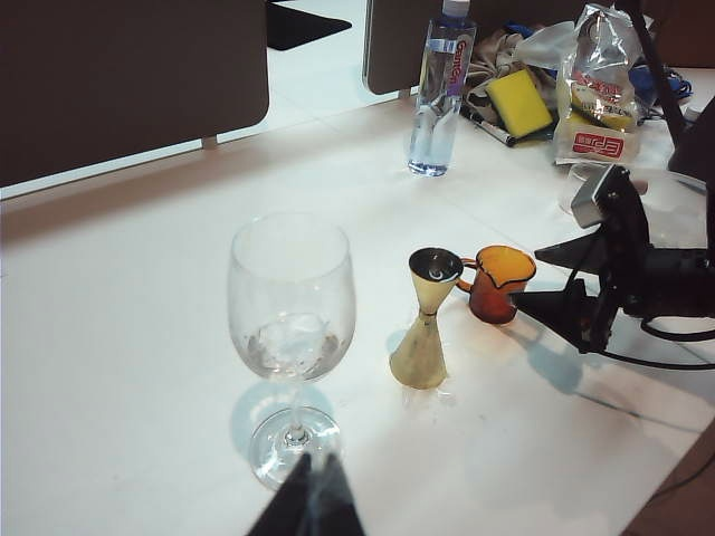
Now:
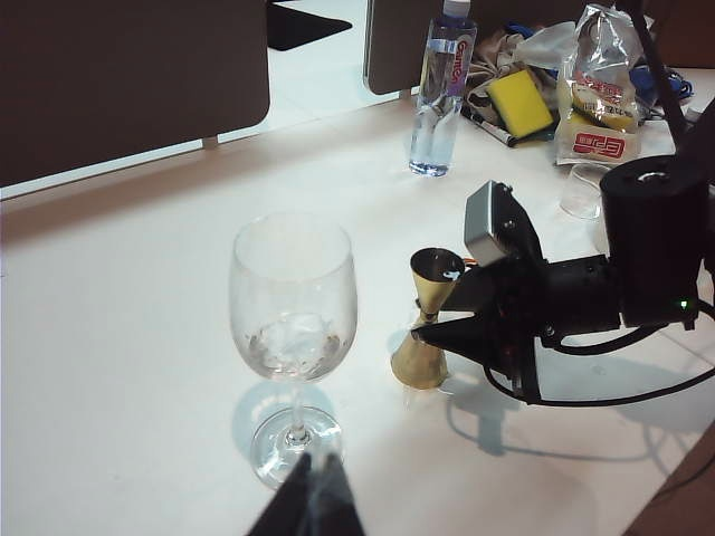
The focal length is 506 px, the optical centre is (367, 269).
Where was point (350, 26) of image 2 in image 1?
[349, 25]
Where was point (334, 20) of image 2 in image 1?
[334, 20]
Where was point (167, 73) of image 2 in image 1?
[166, 73]
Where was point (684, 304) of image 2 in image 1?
moved
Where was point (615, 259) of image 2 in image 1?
moved
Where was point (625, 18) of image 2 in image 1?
[624, 17]
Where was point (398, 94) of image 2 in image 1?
[397, 94]
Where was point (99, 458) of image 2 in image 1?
[98, 458]
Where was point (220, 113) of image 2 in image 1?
[219, 113]
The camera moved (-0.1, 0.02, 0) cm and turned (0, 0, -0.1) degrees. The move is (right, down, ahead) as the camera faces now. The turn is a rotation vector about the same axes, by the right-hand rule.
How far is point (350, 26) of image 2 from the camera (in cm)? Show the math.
Match in image 1: (349, 25)
Lens distortion: small
Without the rotation = (349, 25) rotated by (0, 0, 0.1) degrees = (349, 25)
Disparity in x = 349 - 350 = -1 px, too small to triangulate
Estimated depth ≈ 131.7 cm
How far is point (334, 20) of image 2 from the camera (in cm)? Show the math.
Match in image 1: (334, 20)
Lens distortion: small
Without the rotation = (334, 20) rotated by (0, 0, 0.1) degrees = (334, 20)
Disparity in x = 334 - 334 = 0 px, too small to triangulate
Estimated depth ≈ 133.5 cm
